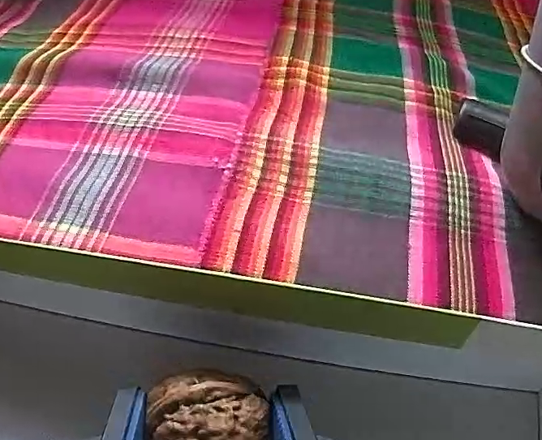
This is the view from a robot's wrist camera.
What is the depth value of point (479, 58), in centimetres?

25.8

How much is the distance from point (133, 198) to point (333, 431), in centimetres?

10.5

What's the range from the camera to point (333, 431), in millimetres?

123

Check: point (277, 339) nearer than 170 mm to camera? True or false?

true

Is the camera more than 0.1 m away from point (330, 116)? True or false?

true

